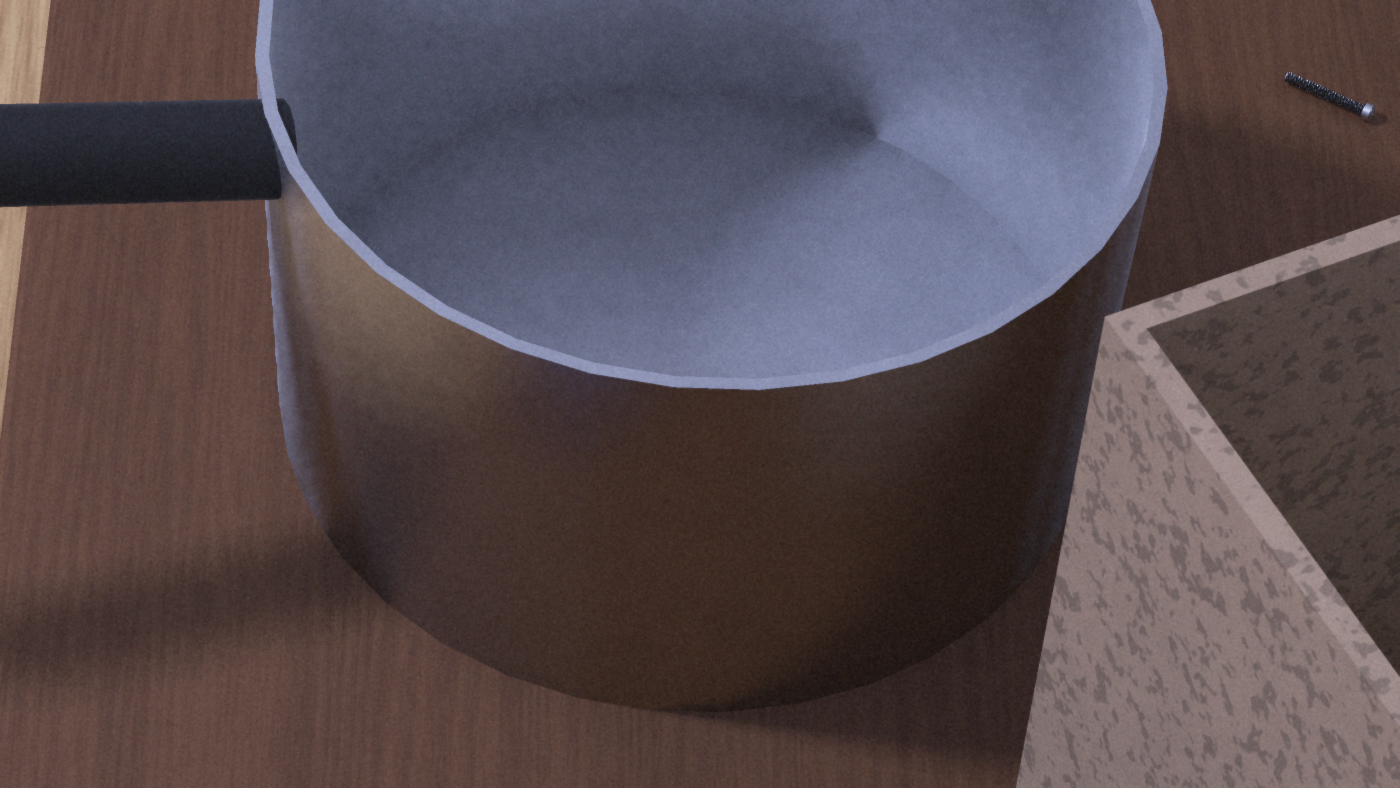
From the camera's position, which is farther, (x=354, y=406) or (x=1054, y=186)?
(x=1054, y=186)

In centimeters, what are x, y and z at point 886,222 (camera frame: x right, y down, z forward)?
(4.6, -4.2, 107.7)

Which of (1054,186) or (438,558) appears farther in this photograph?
(1054,186)

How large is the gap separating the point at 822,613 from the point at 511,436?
0.088 metres

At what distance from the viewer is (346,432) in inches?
37.96

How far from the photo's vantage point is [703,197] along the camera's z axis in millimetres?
1079

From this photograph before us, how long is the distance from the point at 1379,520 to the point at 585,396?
16.5cm

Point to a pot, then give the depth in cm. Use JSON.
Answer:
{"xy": [673, 261], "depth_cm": 106.4}

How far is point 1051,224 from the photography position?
1054mm

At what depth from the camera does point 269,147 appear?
3.062ft

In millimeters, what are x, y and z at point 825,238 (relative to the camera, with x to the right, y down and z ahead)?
(31, -38, 1072)

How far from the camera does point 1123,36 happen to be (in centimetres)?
98.6

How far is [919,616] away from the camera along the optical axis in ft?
3.209

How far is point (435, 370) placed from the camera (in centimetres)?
91.6

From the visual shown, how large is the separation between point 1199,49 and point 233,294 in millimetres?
261

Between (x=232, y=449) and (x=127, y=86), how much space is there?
122mm

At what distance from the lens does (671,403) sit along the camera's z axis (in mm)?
896

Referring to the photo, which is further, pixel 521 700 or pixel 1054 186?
pixel 1054 186
